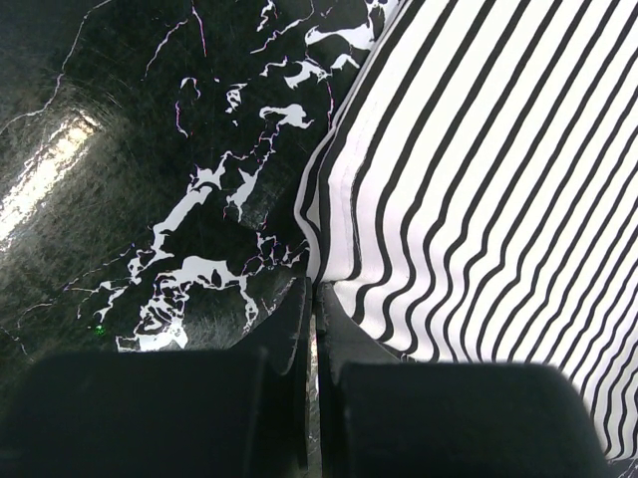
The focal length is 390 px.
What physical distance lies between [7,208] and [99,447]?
14.6cm

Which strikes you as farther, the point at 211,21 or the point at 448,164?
the point at 448,164

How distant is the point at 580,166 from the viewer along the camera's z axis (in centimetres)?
23.9

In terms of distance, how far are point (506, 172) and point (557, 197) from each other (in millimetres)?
46

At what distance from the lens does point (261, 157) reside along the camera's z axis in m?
0.168

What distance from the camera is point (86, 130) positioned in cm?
14.1

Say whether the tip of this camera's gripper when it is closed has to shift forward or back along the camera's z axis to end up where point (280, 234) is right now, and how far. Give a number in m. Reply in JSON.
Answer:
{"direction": "forward", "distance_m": 0.029}

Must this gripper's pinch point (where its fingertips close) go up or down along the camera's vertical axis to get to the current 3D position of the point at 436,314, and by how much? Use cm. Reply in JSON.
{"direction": "down", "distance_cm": 2.3}

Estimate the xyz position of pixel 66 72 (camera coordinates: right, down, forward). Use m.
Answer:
(-0.090, -0.060, 0.136)

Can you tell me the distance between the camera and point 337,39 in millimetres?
170

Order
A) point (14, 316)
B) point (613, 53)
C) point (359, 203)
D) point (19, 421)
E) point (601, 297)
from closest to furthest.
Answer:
1. point (19, 421)
2. point (14, 316)
3. point (359, 203)
4. point (613, 53)
5. point (601, 297)

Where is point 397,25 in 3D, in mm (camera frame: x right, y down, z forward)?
(36, -101, 178)

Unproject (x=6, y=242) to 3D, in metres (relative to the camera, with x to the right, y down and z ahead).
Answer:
(-0.114, 0.000, 0.139)

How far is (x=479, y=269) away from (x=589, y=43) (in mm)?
141

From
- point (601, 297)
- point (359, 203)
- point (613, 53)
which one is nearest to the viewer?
point (359, 203)

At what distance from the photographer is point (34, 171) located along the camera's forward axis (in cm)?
13.8

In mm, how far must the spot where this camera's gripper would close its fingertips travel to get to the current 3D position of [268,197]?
51

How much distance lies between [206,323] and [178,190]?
0.060 metres

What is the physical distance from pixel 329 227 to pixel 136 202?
0.283 feet

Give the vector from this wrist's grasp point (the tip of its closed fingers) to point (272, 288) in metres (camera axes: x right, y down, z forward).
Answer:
(-0.021, 0.002, 0.033)

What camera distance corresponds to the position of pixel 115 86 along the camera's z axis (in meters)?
0.142

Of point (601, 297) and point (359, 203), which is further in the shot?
point (601, 297)

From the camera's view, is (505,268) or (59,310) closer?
(59,310)

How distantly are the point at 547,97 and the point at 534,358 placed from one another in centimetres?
17.1

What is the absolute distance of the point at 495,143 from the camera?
214mm

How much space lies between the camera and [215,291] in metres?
0.172

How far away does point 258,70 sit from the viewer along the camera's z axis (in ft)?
0.526
